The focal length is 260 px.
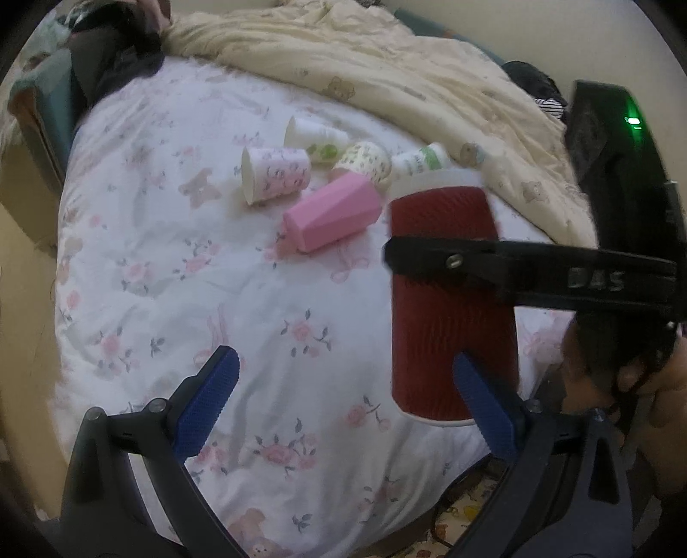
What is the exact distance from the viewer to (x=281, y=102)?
42.5cm

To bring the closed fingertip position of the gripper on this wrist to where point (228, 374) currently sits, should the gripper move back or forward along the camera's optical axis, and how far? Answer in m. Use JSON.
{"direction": "back", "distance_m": 0.029}

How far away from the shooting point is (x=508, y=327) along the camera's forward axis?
0.363 feet

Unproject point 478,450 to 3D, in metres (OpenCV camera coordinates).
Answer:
(0.140, 0.184, 0.207)

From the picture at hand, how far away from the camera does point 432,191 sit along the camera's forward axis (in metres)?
0.12

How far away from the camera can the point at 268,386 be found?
8.26 inches

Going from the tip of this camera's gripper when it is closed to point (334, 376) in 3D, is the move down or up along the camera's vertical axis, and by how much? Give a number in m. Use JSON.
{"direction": "down", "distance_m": 0.058}

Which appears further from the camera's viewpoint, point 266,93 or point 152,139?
point 266,93

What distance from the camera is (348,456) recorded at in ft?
0.63

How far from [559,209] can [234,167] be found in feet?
1.95

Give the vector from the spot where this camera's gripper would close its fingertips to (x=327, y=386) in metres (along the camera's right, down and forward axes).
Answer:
(-0.016, 0.066, 0.094)

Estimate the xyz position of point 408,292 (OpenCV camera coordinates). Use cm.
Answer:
(3.1, 0.8, 12.8)

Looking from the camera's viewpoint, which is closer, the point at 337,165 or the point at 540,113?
the point at 337,165

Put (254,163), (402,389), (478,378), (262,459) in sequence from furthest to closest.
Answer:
(254,163) > (262,459) > (402,389) > (478,378)

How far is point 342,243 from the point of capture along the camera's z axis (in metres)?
0.31

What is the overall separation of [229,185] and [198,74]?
436 mm

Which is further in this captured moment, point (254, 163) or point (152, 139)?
point (152, 139)

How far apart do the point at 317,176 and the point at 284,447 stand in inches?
12.80

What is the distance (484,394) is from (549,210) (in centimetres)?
50.3

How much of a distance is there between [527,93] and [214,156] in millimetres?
924

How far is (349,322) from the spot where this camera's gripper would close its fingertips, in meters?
0.13

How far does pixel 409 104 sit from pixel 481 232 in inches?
16.90

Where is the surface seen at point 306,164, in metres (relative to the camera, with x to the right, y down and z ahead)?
(-0.044, -0.128, 0.284)

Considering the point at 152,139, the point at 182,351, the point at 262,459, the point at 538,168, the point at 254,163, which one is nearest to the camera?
the point at 262,459

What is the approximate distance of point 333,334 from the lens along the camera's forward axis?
25.2 centimetres

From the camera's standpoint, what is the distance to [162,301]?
21.6cm

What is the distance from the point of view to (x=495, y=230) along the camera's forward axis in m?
0.12
